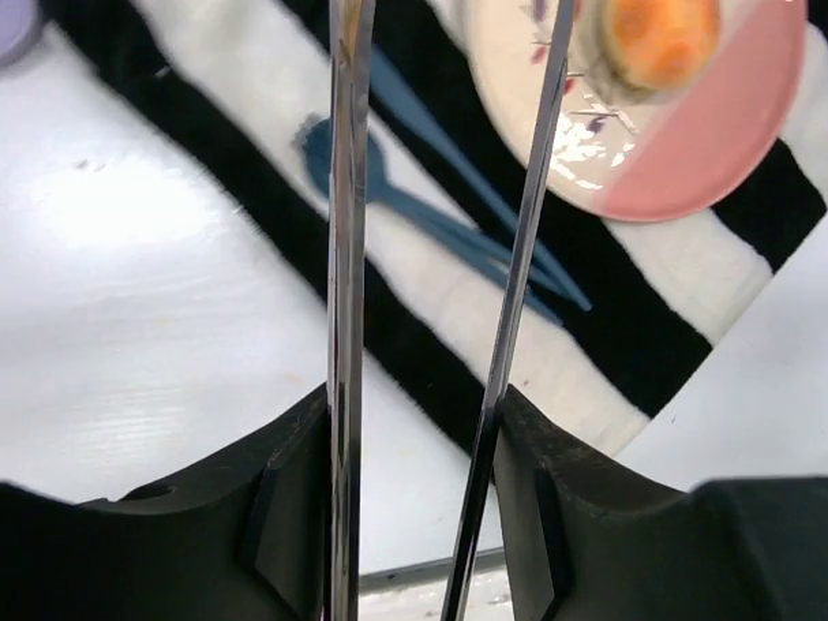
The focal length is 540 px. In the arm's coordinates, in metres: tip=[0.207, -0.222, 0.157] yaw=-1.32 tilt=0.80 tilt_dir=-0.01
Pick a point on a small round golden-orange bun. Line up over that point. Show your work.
Small round golden-orange bun: at (659, 41)
Where the gripper would land: (363, 335)
Offset right in the picture ≈ 0.144 m
Offset up in the picture ≈ 0.146 m
Picture right, in the arm's axes = (cos(yaw), sin(yaw)) = (cos(-1.32), sin(-1.32)) = (0.248, -0.969)
Picture up, in the arm's axes = (-sin(yaw), cos(yaw)) = (0.969, 0.248)
Move = offset right × picture right + offset up × picture up = 0.144 × (0.248, -0.969) + 0.146 × (0.969, 0.248) = (0.177, -0.103) m
New position = tip + move = (0.207, -0.222) + (0.177, -0.103) = (0.384, -0.325) m
Distance to move = √(0.177² + (-0.103)²) = 0.205 m
Lined up to begin with (within 0.02 m)? 0.205 ≥ 0.02, so no
